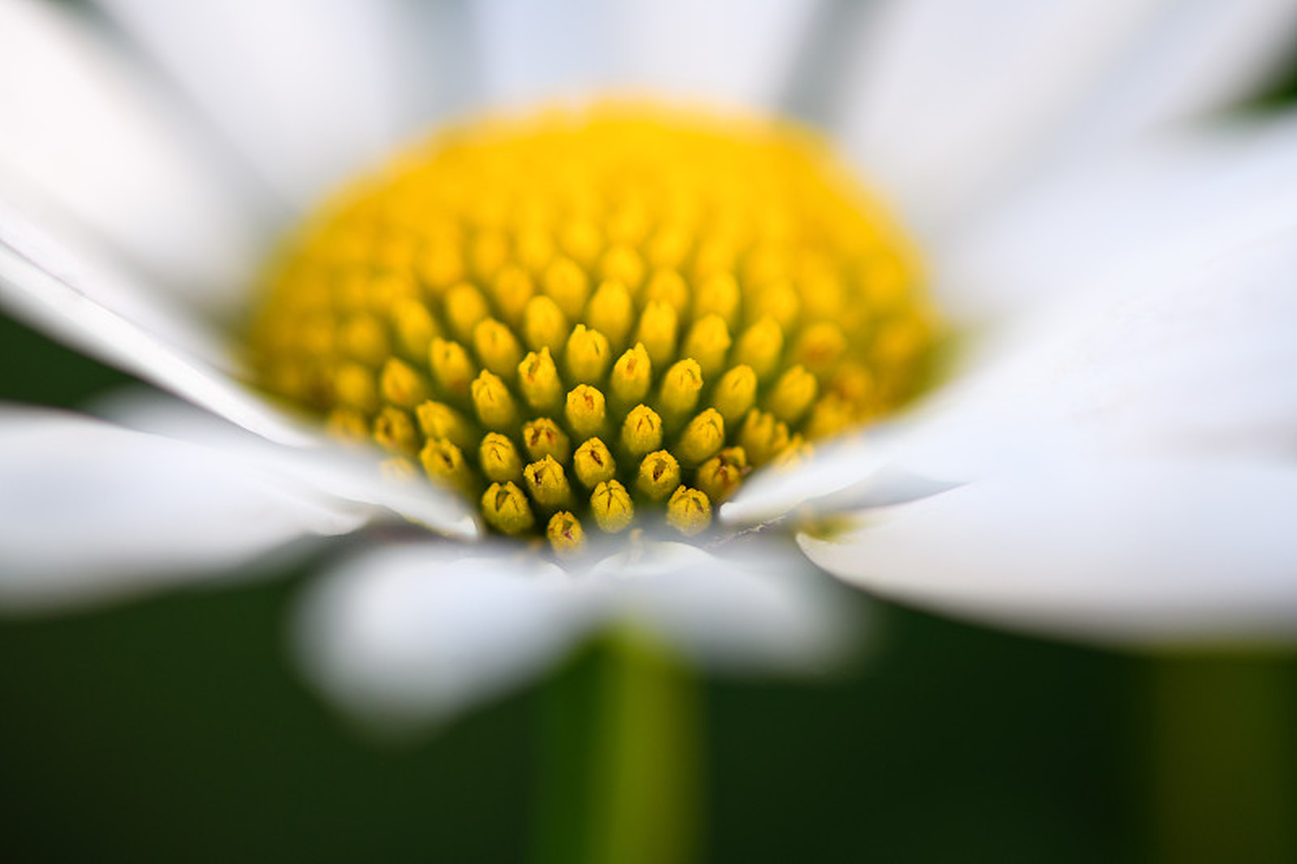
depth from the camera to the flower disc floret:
44 millimetres.
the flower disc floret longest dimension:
16 millimetres.
